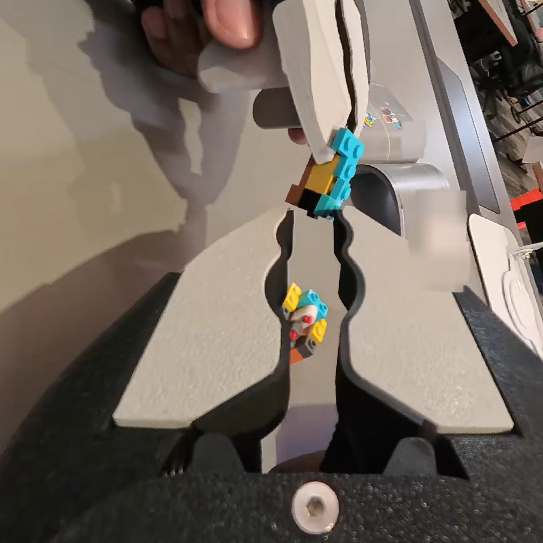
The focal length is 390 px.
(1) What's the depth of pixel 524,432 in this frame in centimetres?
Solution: 6.2
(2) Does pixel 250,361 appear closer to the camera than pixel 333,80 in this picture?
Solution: yes
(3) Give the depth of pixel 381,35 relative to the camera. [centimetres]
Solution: 43.6
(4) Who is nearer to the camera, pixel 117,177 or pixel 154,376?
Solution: pixel 154,376
